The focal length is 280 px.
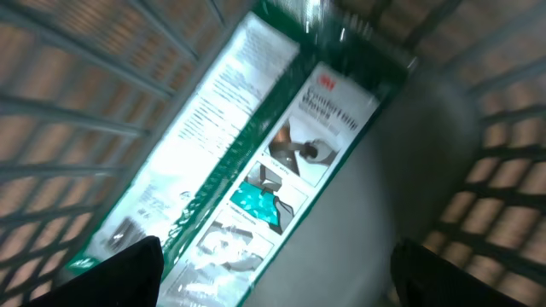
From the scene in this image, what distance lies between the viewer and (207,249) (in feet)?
0.72

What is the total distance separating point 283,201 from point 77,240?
165mm

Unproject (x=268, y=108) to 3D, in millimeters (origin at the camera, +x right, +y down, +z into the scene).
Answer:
(-5, -36, 218)

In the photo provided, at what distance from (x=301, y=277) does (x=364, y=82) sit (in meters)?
0.16

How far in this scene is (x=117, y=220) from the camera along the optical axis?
8.71 inches

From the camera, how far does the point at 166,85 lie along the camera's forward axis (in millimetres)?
193

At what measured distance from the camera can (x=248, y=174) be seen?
219 mm

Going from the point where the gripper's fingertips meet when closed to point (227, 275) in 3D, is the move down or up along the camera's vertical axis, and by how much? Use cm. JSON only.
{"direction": "down", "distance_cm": 6.4}

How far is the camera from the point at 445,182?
21.9cm

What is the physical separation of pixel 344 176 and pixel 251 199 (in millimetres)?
76

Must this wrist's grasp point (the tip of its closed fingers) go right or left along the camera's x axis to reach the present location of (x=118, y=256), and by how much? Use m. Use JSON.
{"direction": "left", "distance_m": 0.042}

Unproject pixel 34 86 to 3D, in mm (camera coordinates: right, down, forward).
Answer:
(-102, -29, 116)

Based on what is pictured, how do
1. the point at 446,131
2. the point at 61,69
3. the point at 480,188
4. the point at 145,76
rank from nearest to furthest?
the point at 61,69, the point at 145,76, the point at 480,188, the point at 446,131

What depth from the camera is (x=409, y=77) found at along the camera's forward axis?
8.50 inches

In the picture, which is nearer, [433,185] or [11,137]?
[11,137]

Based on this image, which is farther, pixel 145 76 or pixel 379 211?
pixel 379 211

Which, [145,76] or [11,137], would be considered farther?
[145,76]

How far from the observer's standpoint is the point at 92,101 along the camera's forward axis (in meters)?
0.15

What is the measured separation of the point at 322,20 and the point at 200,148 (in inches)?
5.49

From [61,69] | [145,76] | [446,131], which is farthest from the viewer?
[446,131]

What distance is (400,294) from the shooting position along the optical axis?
3.51 inches

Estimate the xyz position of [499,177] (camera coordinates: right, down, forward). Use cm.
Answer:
(15.4, 1.6, 18.8)

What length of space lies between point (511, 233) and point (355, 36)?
16.7cm

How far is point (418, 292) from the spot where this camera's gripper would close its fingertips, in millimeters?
46

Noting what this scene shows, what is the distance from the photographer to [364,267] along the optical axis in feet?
0.72

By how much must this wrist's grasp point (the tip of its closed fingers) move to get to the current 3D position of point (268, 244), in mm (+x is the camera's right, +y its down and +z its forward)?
(-4, 38, 125)

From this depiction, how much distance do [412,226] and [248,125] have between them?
0.501 feet
